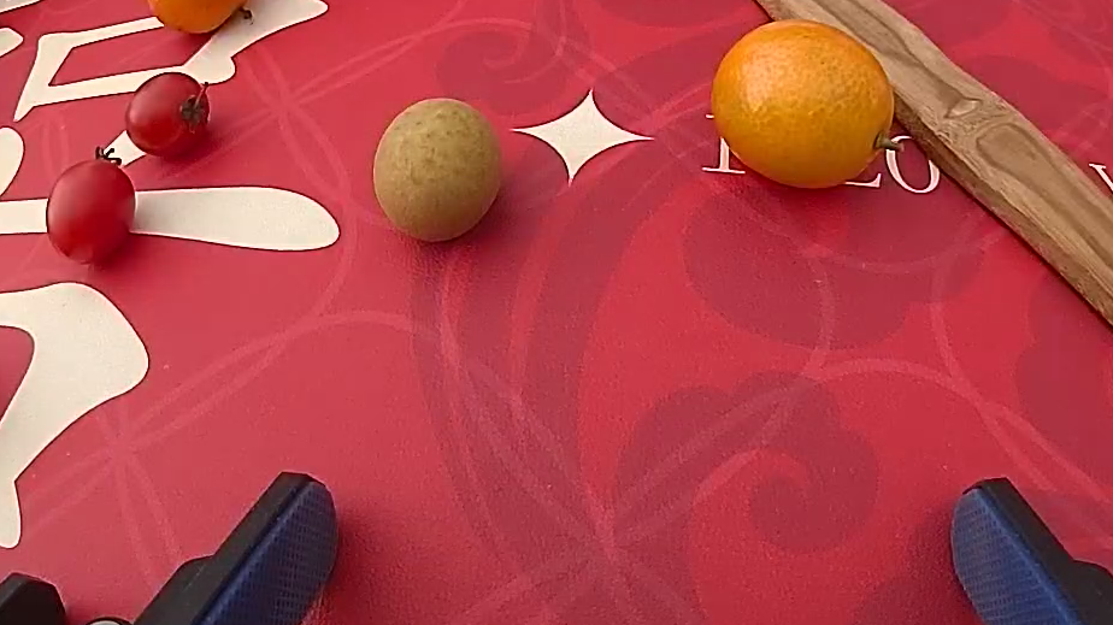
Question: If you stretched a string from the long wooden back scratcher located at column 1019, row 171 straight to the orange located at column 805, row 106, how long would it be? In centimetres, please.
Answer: Estimated: 6 cm.

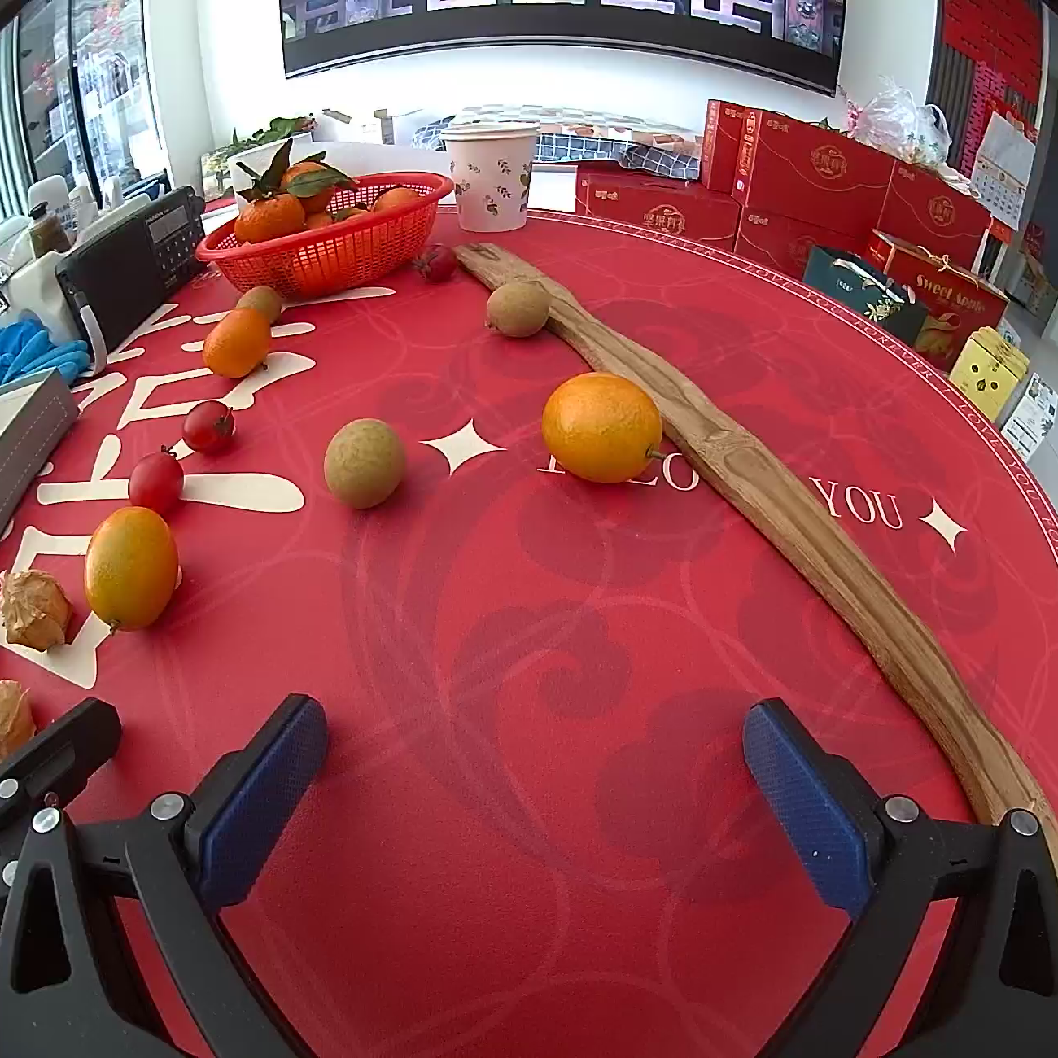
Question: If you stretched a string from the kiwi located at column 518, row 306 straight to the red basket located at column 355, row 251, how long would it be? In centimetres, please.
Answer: Estimated: 11 cm.

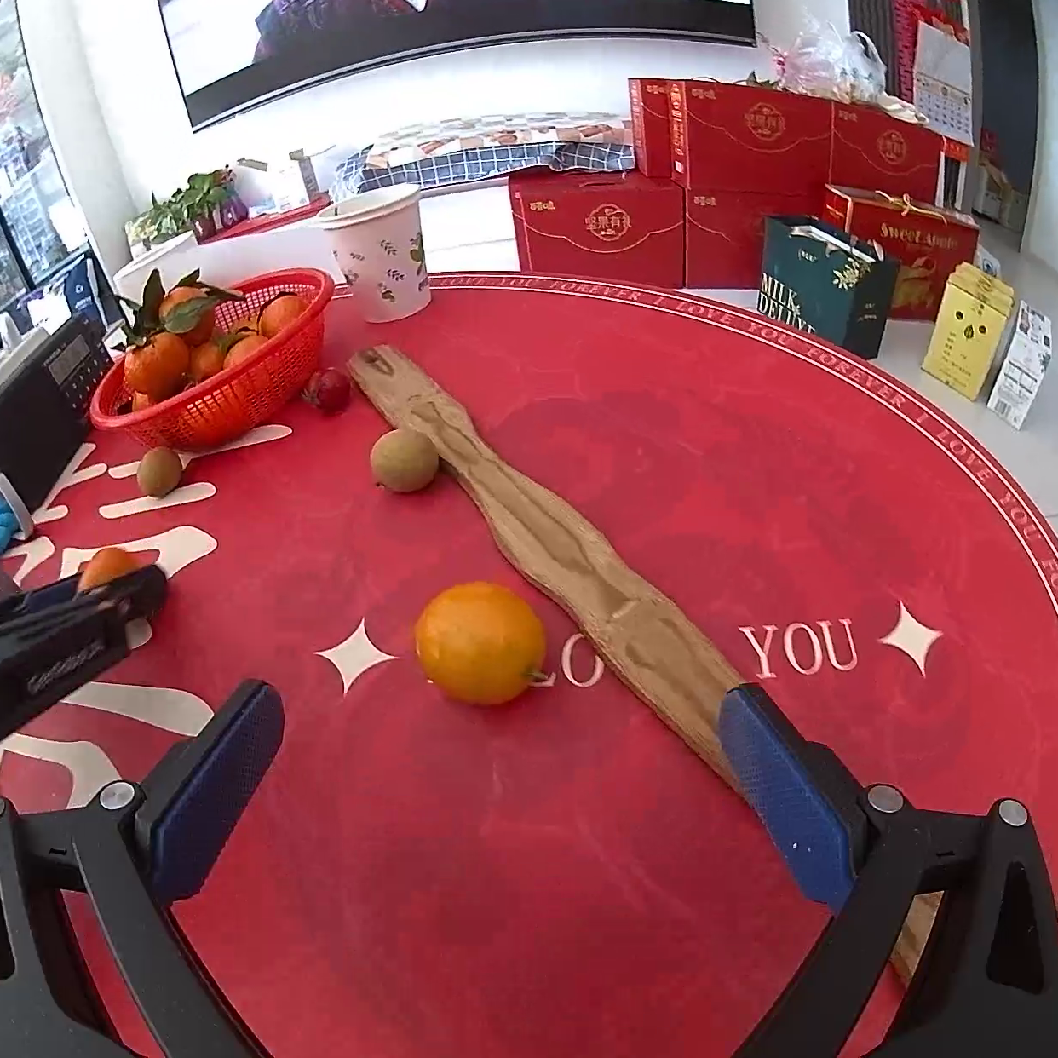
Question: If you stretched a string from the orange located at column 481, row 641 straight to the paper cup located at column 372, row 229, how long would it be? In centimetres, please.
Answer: Estimated: 27 cm.

